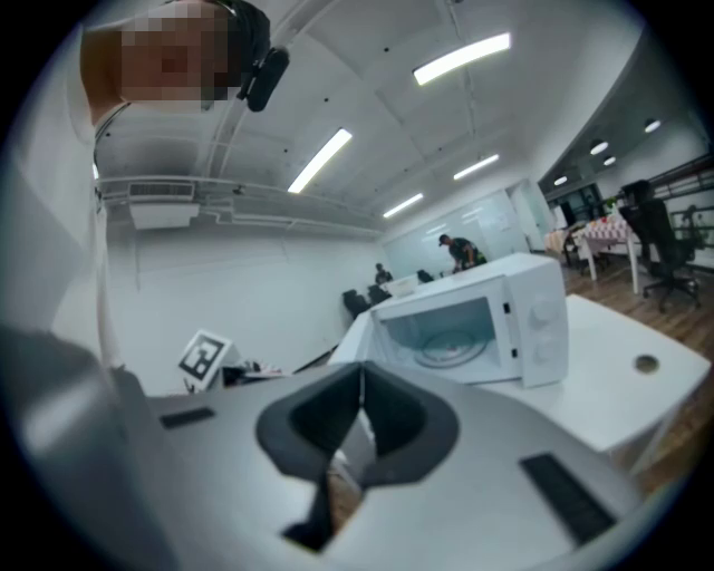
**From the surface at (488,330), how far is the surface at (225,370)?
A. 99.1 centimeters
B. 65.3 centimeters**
B

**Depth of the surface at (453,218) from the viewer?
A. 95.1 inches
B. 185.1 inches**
B

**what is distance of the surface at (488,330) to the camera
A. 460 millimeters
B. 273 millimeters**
A

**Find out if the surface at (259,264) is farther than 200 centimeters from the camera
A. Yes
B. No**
A

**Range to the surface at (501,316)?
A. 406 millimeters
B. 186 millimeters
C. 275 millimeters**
C

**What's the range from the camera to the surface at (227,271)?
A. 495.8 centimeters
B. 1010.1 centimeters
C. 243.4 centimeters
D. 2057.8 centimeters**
C

